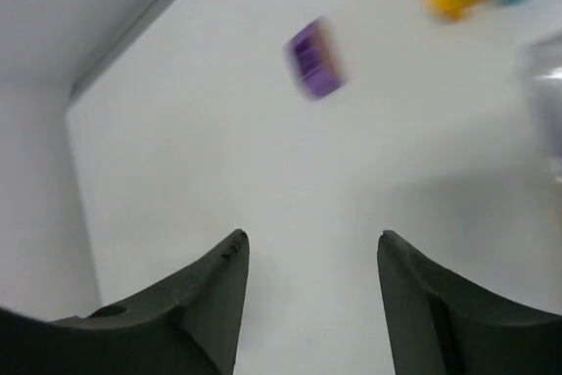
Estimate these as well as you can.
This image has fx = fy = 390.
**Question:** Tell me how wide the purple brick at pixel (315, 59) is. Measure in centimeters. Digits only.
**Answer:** 3.8

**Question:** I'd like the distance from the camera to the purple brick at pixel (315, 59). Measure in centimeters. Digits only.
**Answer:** 32.9

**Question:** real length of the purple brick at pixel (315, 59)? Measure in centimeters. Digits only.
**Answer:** 6.1

